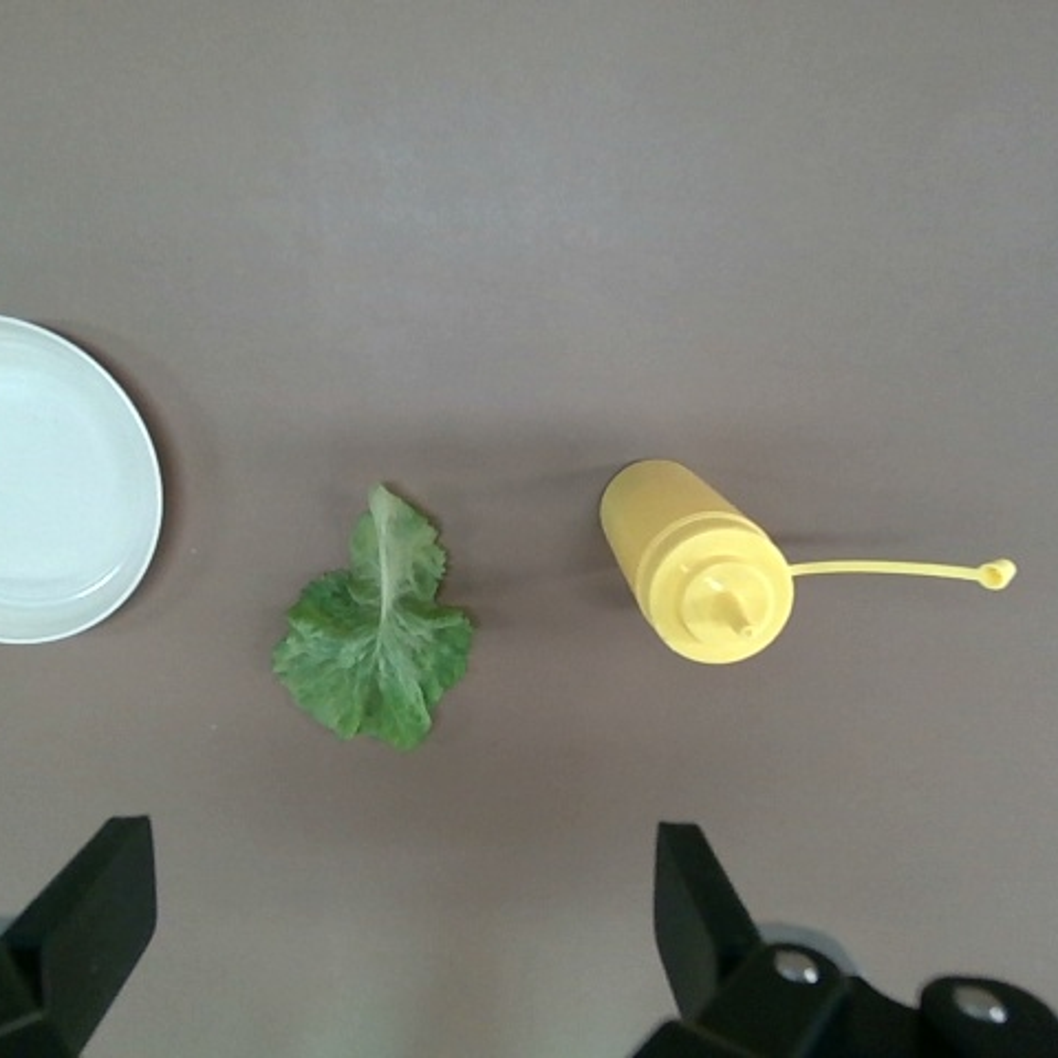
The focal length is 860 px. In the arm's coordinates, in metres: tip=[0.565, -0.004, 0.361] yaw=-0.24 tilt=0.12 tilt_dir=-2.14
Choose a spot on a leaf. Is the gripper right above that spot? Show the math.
Leaf: at (369, 655)
Going straight down, the gripper lands at: (468, 494)
Error right in the image ≈ -0.063 m
Error up in the image ≈ -0.099 m
Image right, in the arm's axes = (cos(yaw), sin(yaw)) = (cos(-0.24), sin(-0.24)) = (0.971, -0.238)
Image up, in the arm's axes = (-sin(yaw), cos(yaw)) = (0.238, 0.971)
Move = error right × image right + error up × image up = -0.063 × (0.971, -0.238) + (-0.099) × (0.238, 0.971) = (-0.085, -0.081) m
Target = tip + move = (0.565, -0.004) + (-0.085, -0.081) = (0.480, -0.085) m
Distance to move = √((-0.085)² + (-0.081)²) = 0.117 m
Lined up (within 0.02 m)? 0.117 ≥ 0.02, so no
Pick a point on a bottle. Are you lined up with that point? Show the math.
Bottle: at (708, 574)
Going straight down, the gripper lands at: (468, 494)
Error right in the image ≈ 0.105 m
Error up in the image ≈ -0.005 m
Image right, in the arm's axes = (cos(yaw), sin(yaw)) = (cos(-0.24), sin(-0.24)) = (0.971, -0.238)
Image up, in the arm's axes = (-sin(yaw), cos(yaw)) = (0.238, 0.971)
Move = error right × image right + error up × image up = 0.105 × (0.971, -0.238) + (-0.005) × (0.238, 0.971) = (0.101, -0.030) m
Target = tip + move = (0.565, -0.004) + (0.101, -0.030) = (0.666, -0.034) m
Distance to move = √(0.101² + (-0.030)²) = 0.105 m
Lined up (within 0.02 m)? 0.105 ≥ 0.02, so no
